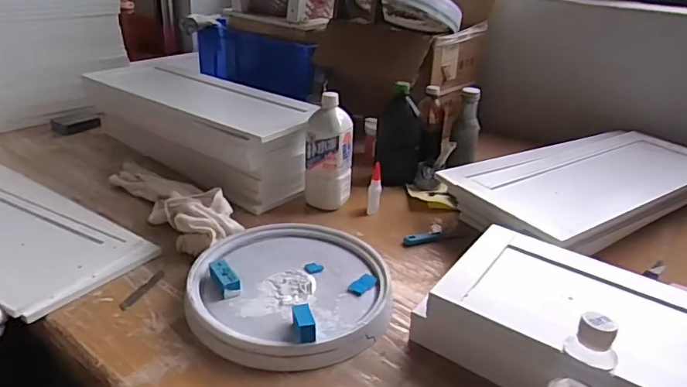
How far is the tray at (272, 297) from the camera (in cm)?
76.4
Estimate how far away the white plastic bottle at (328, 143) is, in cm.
102.6
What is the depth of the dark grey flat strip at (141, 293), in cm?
77.4
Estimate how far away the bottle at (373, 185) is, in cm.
101.9
